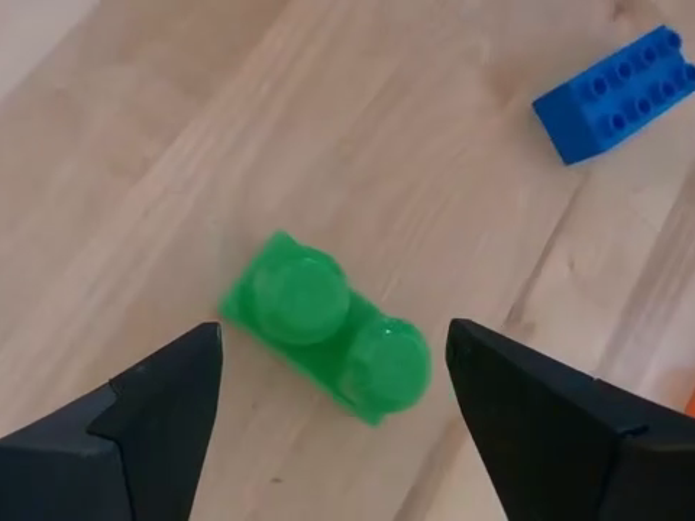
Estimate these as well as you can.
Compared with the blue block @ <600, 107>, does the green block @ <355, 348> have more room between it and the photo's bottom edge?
no
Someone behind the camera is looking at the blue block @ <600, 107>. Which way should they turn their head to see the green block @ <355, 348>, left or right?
left
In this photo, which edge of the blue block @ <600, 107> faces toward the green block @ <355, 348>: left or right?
left
